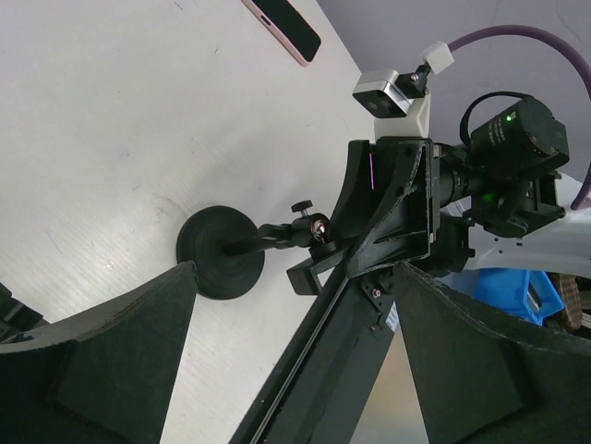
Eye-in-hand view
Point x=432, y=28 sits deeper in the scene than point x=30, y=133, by 31 cm.
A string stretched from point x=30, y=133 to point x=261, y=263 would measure 27 cm.
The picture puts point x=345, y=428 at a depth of 50 cm.
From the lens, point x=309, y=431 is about 46 cm away.
